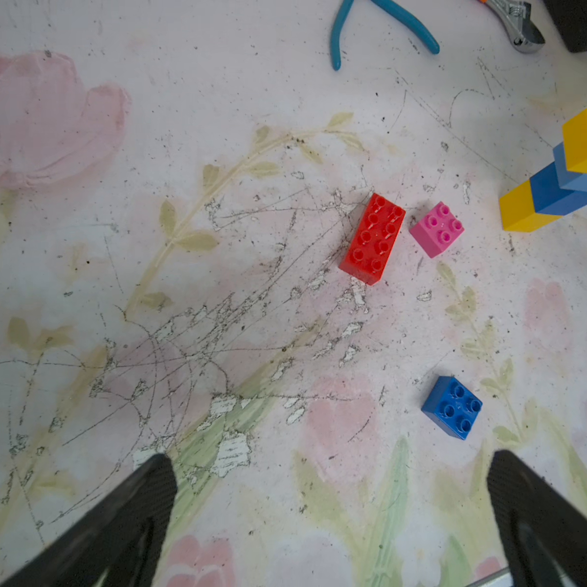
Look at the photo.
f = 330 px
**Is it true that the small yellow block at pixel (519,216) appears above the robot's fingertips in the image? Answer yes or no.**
yes

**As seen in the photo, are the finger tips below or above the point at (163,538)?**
above

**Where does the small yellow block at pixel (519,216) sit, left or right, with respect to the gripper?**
right

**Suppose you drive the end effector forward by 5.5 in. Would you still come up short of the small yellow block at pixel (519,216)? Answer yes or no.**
yes

